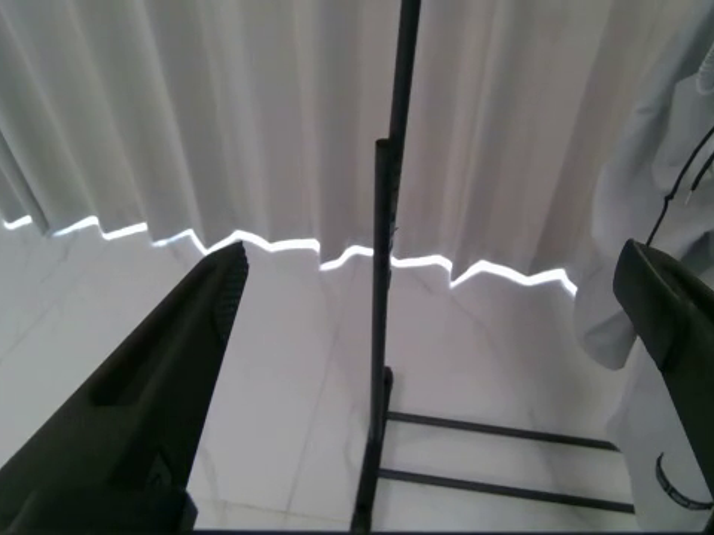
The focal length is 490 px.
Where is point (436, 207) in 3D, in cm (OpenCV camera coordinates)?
(24.4, -18.2, 145.5)

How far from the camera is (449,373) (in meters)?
1.28

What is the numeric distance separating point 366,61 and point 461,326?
771 millimetres

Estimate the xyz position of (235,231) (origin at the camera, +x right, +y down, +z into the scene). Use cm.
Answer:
(-39.9, -12.1, 164.8)

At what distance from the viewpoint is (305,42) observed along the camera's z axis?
3.824 ft

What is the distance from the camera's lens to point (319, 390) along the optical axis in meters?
1.25

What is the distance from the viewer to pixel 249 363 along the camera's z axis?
1.31m

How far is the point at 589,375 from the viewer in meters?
1.27

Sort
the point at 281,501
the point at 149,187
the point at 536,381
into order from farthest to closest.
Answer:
the point at 149,187, the point at 536,381, the point at 281,501

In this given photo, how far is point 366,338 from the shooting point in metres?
1.38

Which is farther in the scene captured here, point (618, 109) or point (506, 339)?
point (506, 339)

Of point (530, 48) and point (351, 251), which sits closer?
point (530, 48)

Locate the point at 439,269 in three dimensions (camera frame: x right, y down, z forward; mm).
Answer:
(277, 8, 1596)

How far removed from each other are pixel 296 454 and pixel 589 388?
2.539 ft

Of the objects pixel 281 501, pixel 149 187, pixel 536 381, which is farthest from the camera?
pixel 149 187

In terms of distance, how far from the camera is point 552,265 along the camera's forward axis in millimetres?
1495

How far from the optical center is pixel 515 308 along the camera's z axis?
146.8 centimetres

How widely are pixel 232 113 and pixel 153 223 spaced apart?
0.48 meters

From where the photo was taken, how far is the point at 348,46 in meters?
1.19

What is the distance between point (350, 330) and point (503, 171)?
62.1 centimetres

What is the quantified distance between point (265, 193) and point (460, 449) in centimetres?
92.7

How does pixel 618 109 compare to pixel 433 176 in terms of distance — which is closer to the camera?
pixel 618 109

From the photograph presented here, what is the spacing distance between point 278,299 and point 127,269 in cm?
49.5
